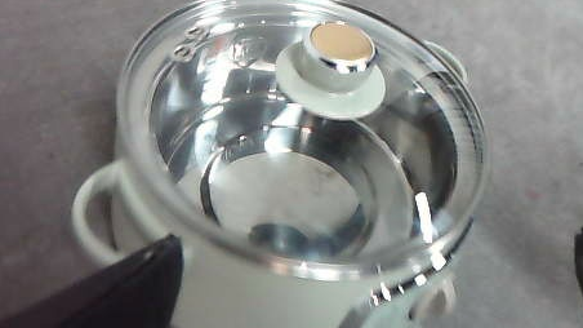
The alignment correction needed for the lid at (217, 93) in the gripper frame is 0.118 m left and 0.051 m down.
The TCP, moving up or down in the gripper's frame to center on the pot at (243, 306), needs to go 0.135 m down.
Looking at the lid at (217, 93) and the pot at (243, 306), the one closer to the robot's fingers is the pot.
